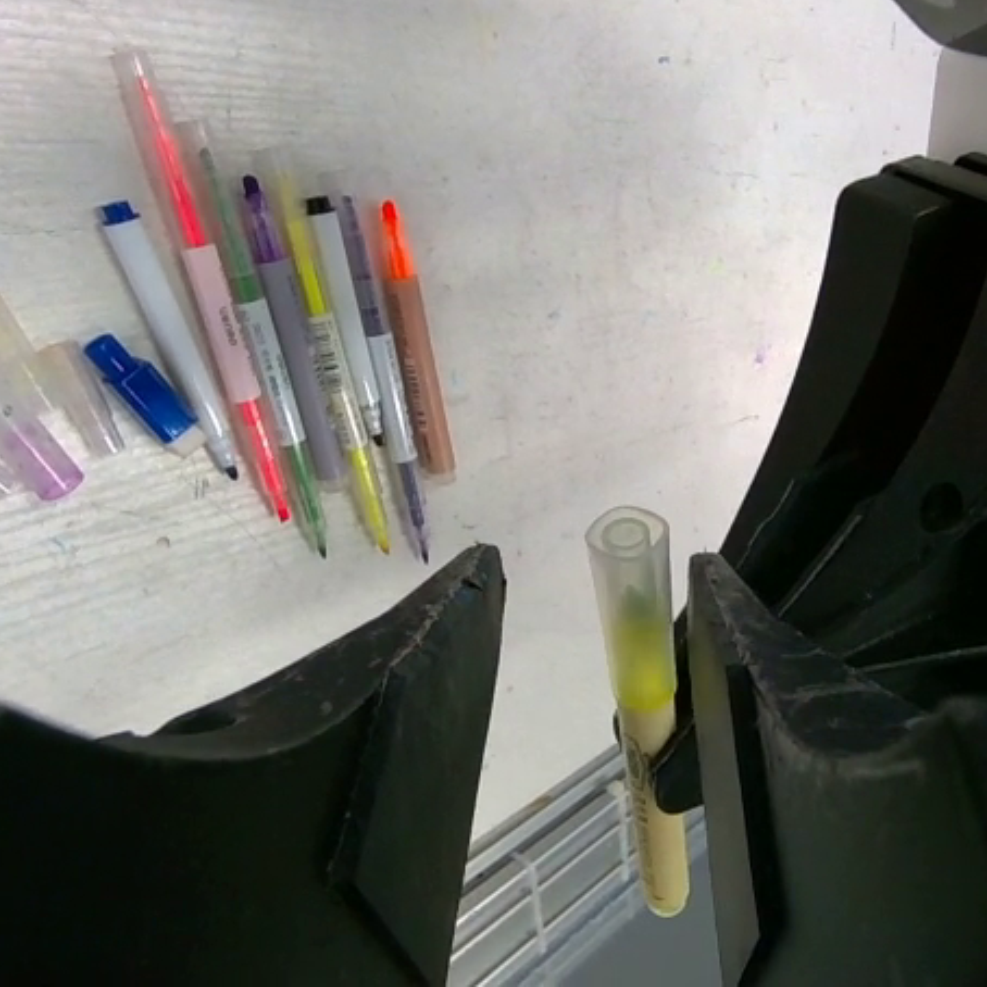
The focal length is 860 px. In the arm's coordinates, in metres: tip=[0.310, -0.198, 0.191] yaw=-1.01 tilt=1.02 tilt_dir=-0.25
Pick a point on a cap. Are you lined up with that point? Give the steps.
Cap: at (70, 379)
Going straight down, the gripper lands at: (592, 569)
Offset right in the image ≈ -0.026 m
Offset up in the image ≈ 0.020 m
Image right, in the arm's axes = (cos(yaw), sin(yaw)) = (cos(-1.01), sin(-1.01)) = (0.532, -0.847)
Image up, in the arm's axes = (-sin(yaw), cos(yaw)) = (0.847, 0.532)
Move = offset right × image right + offset up × image up = -0.026 × (0.532, -0.847) + 0.020 × (0.847, 0.532) = (0.003, 0.033) m
New position = tip + move = (0.310, -0.198) + (0.003, 0.033) = (0.313, -0.165) m
Length of the move = √(0.003² + 0.033²) = 0.033 m
Lined up (within 0.02 m)? 0.033 ≥ 0.02, so no
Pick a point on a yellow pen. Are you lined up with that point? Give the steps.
Yellow pen: at (270, 161)
Going straight down, the gripper lands at: (592, 569)
Offset right in the image ≈ 0.038 m (measured in the arm's xy plane; from this camera angle, the point appears left of the landing spot)
Offset up in the image ≈ 0.081 m
Image right, in the arm's axes = (cos(yaw), sin(yaw)) = (cos(-1.01), sin(-1.01)) = (0.532, -0.847)
Image up, in the arm's axes = (-sin(yaw), cos(yaw)) = (0.847, 0.532)
Move = offset right × image right + offset up × image up = 0.038 × (0.532, -0.847) + 0.081 × (0.847, 0.532) = (0.089, 0.011) m
New position = tip + move = (0.310, -0.198) + (0.089, 0.011) = (0.399, -0.187) m
Length of the move = √(0.089² + 0.011²) = 0.090 m
Lined up (within 0.02 m)? 0.090 ≥ 0.02, so no
